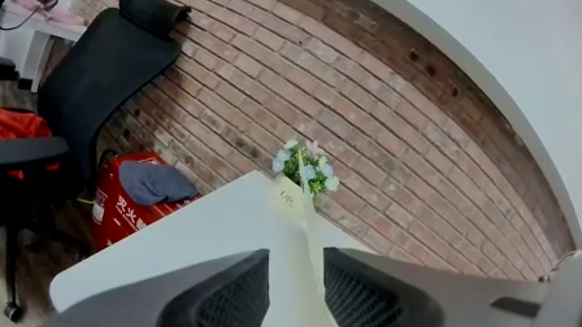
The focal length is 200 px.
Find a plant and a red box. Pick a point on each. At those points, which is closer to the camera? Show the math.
Plant: pixel (320, 177), depth ~ 48.9 cm
Red box: pixel (118, 218), depth ~ 56.3 cm
Compare the depths: 48.9 < 56.3
Answer: plant
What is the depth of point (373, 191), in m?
0.631
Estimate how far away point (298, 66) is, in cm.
62.8
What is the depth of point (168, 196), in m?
0.550
